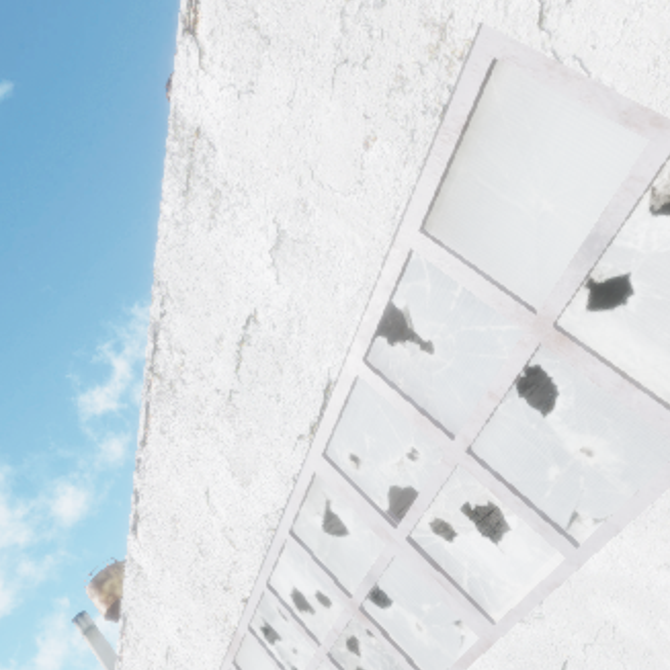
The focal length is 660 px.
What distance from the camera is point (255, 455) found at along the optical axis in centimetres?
735

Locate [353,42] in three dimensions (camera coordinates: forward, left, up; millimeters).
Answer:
(4952, -78, 1948)

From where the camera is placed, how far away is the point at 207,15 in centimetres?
584

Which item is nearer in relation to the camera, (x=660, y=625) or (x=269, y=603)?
(x=660, y=625)

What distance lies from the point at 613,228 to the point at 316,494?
10.7 m

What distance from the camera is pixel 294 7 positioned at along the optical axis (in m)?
5.21

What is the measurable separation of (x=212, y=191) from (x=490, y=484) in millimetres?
3710

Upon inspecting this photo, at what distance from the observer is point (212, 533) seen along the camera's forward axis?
8.71 m

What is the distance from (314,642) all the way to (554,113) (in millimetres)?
8042

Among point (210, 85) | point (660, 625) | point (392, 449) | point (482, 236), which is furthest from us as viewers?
point (392, 449)

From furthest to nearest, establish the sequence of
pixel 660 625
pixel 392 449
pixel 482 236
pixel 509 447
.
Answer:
1. pixel 509 447
2. pixel 392 449
3. pixel 482 236
4. pixel 660 625

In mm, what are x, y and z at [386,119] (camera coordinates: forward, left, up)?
(4941, -310, 1434)

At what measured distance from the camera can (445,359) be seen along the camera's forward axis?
1413cm

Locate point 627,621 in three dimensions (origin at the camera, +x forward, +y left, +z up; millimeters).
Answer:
(4695, -2067, -2069)

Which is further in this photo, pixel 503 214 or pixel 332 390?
pixel 503 214

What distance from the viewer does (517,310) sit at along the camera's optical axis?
469 cm

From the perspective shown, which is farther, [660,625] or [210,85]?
[210,85]

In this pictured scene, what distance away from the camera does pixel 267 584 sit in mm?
8197

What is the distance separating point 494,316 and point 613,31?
36.0 ft

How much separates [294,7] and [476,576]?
59.5ft

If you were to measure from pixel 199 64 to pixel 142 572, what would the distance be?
8.64 meters

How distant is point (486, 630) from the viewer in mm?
5702

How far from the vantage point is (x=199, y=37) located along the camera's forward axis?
5981 mm
